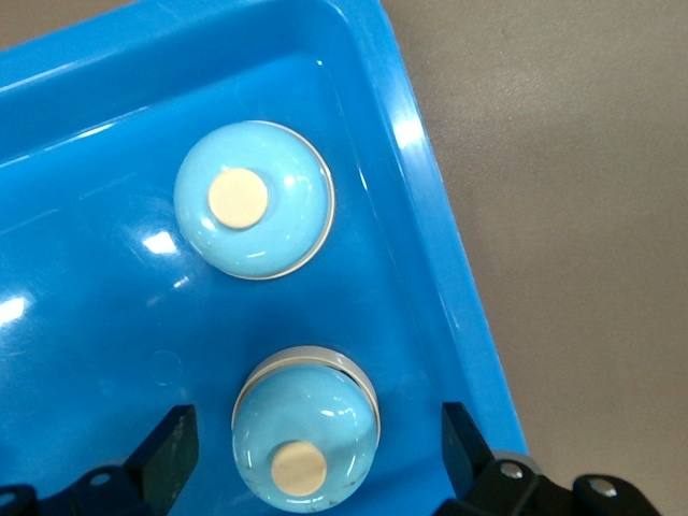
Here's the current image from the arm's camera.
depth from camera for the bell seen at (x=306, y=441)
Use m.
0.150 m.
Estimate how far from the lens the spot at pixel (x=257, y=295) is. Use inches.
7.3 in.
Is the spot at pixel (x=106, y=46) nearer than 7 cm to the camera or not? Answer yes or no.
No.
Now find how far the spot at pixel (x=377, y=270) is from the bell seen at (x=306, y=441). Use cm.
7.5 cm.
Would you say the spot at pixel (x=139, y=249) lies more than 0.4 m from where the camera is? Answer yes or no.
No.
